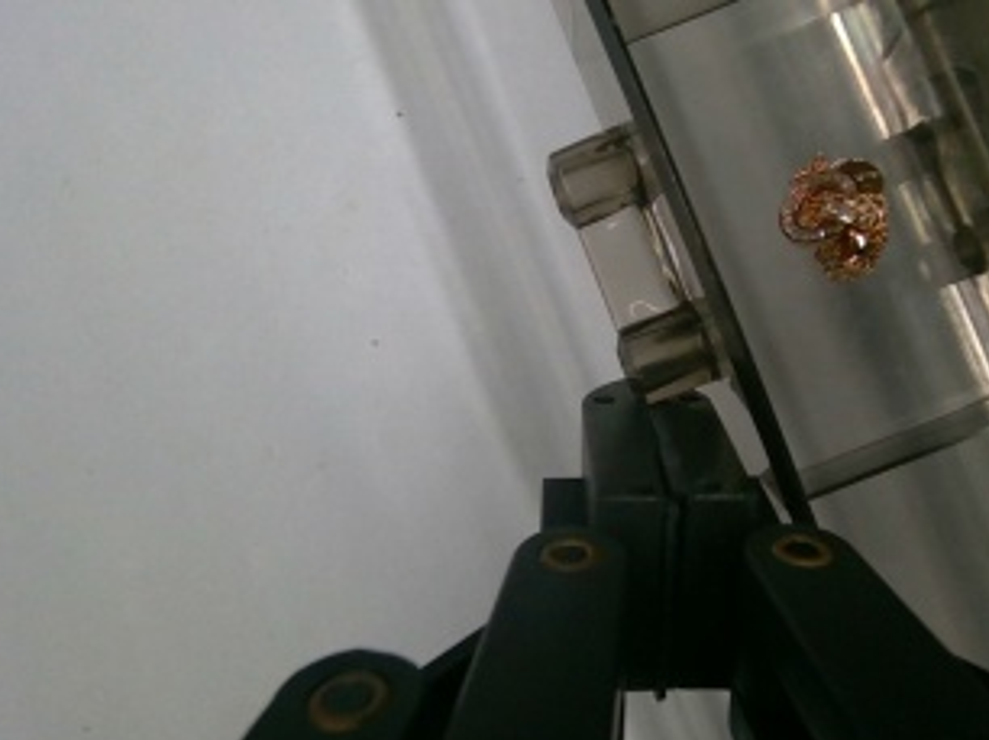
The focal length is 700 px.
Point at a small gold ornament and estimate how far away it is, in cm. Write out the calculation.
Position in the image: (835, 211)
Endpoints: (780, 218), (887, 218)
Size in pixels = 887 - 780 = 107 px
Real size ≈ 1.5 cm
Depth = focal length · real size / size in pixels = 700 · 1.5 / 107 = 9.8 cm
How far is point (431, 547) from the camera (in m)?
0.136
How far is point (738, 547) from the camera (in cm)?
7.7
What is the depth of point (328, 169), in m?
0.139
